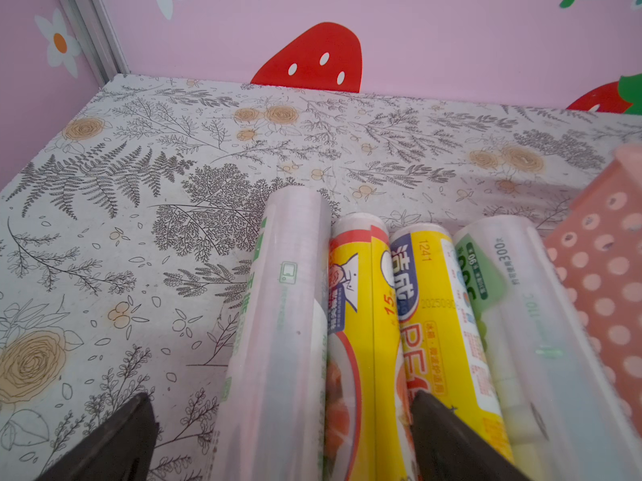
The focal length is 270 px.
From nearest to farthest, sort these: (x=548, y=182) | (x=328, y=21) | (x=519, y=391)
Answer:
(x=519, y=391) → (x=548, y=182) → (x=328, y=21)

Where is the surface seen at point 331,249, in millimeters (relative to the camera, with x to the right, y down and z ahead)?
(5, 6, 172)

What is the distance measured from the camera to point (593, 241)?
0.177m

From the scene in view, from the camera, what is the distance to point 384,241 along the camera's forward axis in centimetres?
17.5

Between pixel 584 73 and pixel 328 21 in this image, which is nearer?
pixel 328 21

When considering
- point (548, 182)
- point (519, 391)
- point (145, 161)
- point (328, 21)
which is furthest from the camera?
point (328, 21)

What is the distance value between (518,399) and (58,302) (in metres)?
0.264

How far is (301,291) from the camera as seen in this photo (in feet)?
0.439

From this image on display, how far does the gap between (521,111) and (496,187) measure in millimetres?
149

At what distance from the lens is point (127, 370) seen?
0.139 meters

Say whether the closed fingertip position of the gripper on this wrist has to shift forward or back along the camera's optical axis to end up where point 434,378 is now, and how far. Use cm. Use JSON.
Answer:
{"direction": "forward", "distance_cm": 3.6}

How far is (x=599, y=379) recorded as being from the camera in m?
0.125

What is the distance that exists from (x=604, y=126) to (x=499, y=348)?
0.347 metres

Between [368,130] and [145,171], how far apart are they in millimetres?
229

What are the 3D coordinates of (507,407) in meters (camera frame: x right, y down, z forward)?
(0.083, 0.070, 0.130)

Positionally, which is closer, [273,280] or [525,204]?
[273,280]

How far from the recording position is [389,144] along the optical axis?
11.51 inches

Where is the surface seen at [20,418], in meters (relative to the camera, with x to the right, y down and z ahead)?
(-0.158, 0.088, 0.119)

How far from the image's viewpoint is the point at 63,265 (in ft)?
0.561

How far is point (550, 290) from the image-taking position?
0.489 feet

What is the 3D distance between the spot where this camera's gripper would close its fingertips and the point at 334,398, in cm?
3.4

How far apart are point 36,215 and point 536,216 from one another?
0.415 m

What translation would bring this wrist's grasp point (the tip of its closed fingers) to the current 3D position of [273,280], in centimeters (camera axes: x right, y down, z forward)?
(-1.3, -3.4, 4.5)

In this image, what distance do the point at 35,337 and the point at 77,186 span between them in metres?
0.129

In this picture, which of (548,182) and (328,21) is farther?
(328,21)

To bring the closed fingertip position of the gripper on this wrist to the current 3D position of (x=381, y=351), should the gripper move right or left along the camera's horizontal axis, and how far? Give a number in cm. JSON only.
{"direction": "right", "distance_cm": 3.9}

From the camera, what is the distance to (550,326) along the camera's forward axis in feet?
0.460
